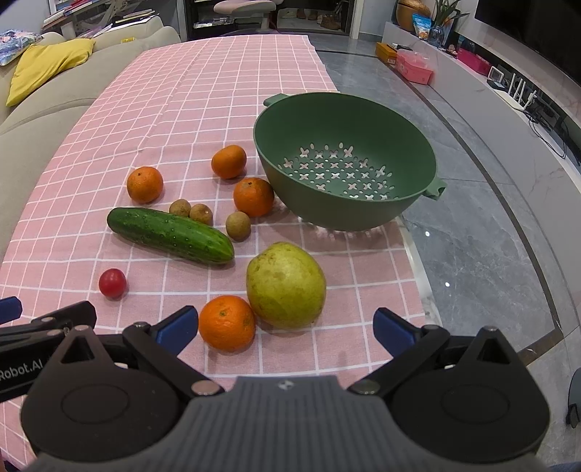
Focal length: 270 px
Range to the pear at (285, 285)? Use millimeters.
Estimated at 190 millimeters.
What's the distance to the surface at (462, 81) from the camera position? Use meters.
1.253 meters or so.
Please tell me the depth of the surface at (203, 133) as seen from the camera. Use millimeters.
Depth: 387 millimeters.
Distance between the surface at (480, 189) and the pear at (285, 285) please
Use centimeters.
That's roughly 119.1 centimeters.
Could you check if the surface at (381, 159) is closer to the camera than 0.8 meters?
Yep
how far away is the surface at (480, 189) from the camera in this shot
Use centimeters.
It's about 96.7 centimeters away.
